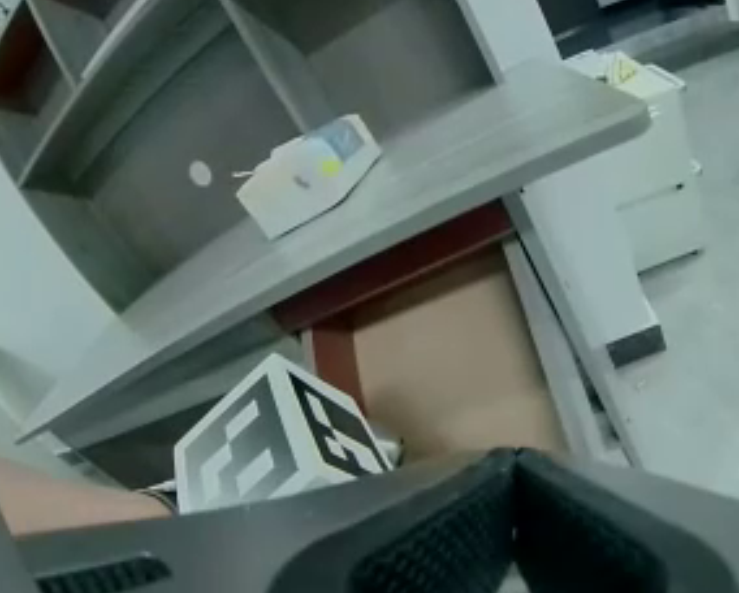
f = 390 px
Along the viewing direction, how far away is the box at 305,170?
31.1 cm.
